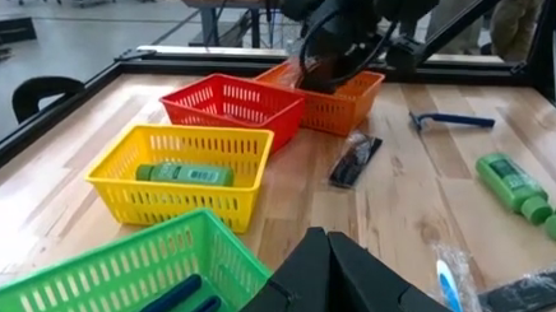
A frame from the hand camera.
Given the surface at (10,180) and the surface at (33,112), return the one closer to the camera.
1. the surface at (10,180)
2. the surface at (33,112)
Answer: 1
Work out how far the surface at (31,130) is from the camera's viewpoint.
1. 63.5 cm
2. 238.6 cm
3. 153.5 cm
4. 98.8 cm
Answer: 1
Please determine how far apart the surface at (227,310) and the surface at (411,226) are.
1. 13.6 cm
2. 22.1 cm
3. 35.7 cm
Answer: 2
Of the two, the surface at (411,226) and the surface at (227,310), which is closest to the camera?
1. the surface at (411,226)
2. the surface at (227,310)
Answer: 2
